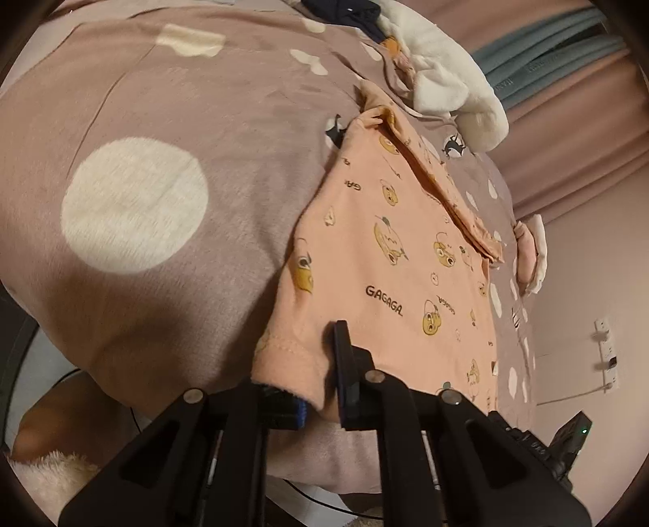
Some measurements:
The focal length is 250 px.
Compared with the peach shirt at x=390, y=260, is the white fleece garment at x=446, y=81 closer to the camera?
no
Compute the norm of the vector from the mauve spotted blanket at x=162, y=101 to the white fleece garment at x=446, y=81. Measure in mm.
634 mm
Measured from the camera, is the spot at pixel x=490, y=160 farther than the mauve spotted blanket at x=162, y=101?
yes
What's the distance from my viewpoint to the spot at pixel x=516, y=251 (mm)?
651 mm
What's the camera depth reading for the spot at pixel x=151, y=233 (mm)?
73 mm
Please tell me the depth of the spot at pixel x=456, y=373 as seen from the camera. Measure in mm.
166 mm
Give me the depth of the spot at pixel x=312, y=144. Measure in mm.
156 mm
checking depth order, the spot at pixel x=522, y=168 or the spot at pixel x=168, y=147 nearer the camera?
the spot at pixel x=168, y=147
